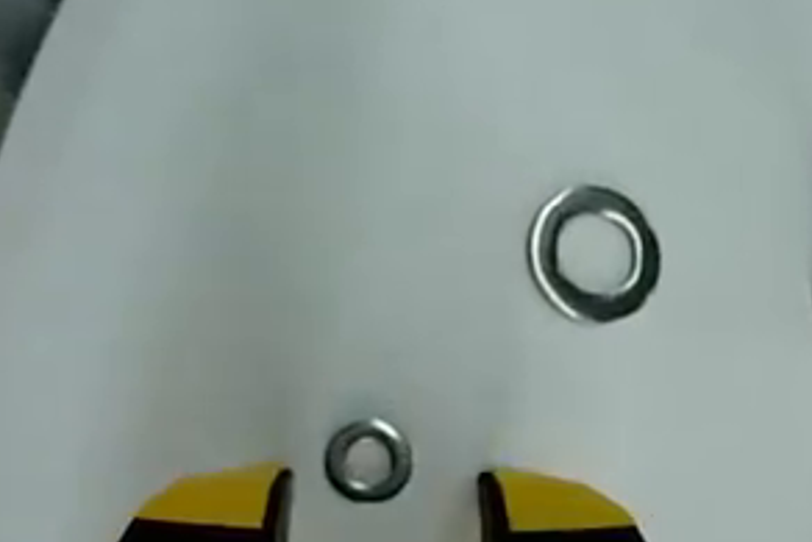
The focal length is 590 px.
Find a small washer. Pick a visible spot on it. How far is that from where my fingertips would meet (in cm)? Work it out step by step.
Where the fingertips would meet: at (379, 487), depth ≈ 12.5 cm
Small washer: at (374, 429), depth ≈ 12.6 cm
Ahead = object depth - fingertip depth = 12.6 - 12.5 = 0.1 cm
Right of the fingertips ≈ -0.1 cm
Down from the fingertips ≈ -1.5 cm
Distance = √(ahead² + right² + down²) = √(0.1² + (-0.1)² + (-1.5)²) = 1.5 cm
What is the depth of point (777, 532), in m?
0.110
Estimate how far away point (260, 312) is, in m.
0.136
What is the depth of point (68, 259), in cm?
14.2
